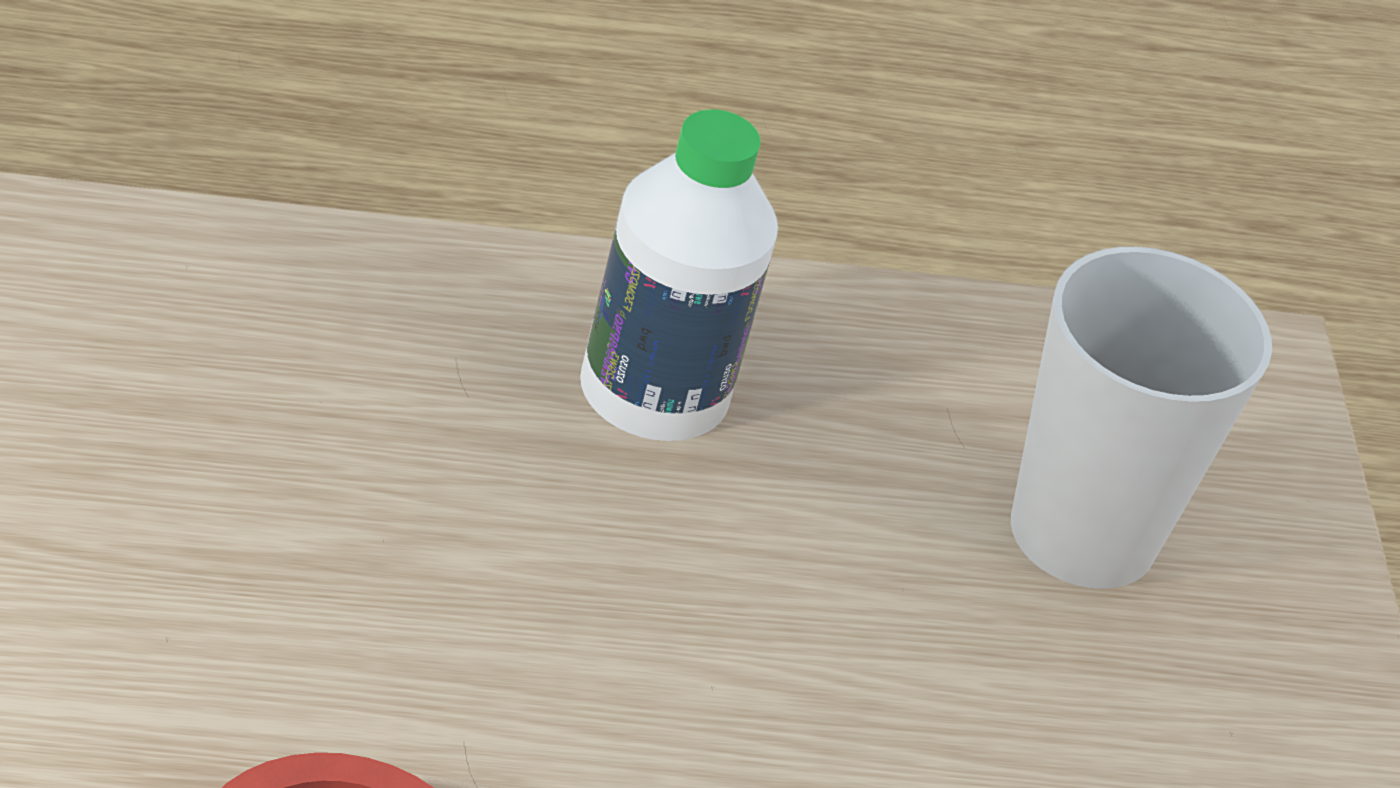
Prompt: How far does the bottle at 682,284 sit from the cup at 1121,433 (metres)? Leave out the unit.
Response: 0.17

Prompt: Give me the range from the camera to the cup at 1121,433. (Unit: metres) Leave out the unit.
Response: 1.45

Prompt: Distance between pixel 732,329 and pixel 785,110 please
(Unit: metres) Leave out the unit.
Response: 1.71

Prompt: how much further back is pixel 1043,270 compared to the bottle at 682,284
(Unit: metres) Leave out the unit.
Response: 1.64

